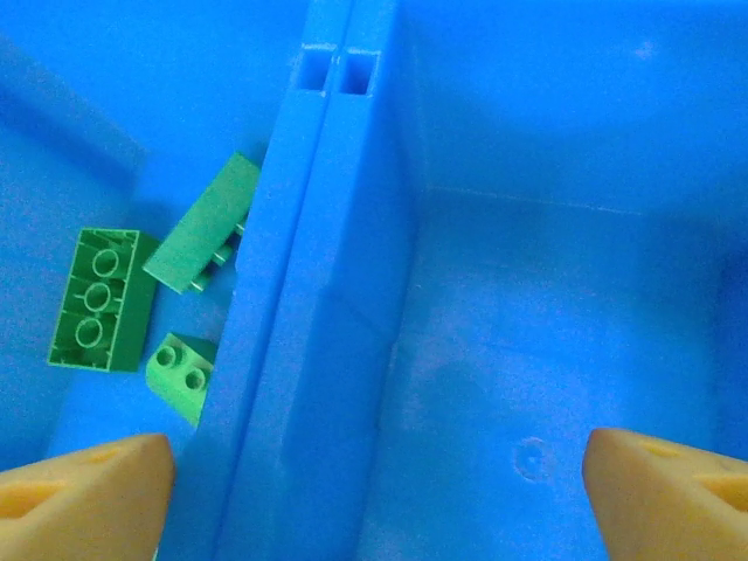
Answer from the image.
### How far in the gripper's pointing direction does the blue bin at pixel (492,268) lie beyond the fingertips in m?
0.114 m

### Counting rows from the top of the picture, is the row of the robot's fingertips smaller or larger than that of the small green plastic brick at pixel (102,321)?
Larger

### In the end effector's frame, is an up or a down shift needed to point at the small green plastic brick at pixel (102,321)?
Down

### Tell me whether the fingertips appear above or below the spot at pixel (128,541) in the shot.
Above

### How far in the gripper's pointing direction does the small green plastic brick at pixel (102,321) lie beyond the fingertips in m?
0.105 m

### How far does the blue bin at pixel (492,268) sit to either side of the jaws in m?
0.051 m right

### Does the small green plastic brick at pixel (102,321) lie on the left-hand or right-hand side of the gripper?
Left

